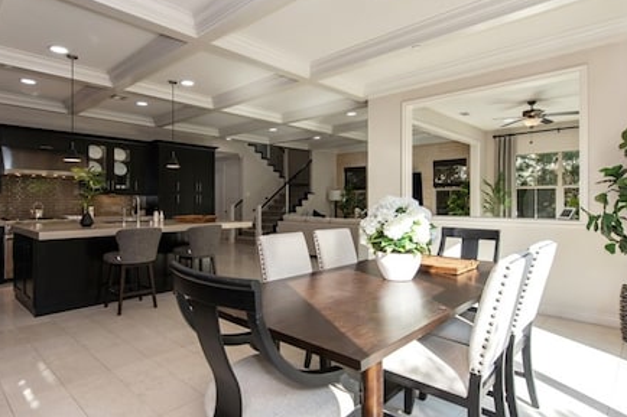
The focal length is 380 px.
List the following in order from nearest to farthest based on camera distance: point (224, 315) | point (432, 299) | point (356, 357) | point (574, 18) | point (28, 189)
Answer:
point (356, 357)
point (224, 315)
point (432, 299)
point (574, 18)
point (28, 189)

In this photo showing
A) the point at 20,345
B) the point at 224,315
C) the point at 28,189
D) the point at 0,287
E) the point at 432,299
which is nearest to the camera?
the point at 224,315

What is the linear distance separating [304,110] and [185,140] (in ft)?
10.7

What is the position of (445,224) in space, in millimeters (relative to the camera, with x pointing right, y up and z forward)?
(1639, -188, 5114)

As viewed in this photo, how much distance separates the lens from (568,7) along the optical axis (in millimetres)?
3520

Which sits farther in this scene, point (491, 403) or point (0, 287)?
point (0, 287)

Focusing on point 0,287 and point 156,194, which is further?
point 156,194

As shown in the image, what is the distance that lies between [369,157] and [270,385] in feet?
14.7

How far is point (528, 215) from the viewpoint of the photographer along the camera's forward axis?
9.34 metres

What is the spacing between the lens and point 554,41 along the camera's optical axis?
4.07 metres

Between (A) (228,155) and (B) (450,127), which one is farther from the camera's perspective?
(A) (228,155)

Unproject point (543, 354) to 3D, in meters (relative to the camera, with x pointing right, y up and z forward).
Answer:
(1.74, -1.11, 3.22)

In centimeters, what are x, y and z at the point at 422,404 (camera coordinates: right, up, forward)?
(62, -115, 240)

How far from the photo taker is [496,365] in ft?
6.30

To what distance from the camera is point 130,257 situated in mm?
3914

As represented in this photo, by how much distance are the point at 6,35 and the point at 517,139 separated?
965 cm

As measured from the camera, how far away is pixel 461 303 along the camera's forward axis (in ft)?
6.32

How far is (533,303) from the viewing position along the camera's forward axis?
2222 millimetres

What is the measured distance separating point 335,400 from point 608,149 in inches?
150

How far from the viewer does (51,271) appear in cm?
379

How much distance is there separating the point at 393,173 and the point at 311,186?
6583 mm

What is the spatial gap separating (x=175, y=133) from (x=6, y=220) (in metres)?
3.67

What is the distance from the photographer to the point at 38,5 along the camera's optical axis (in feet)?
9.55
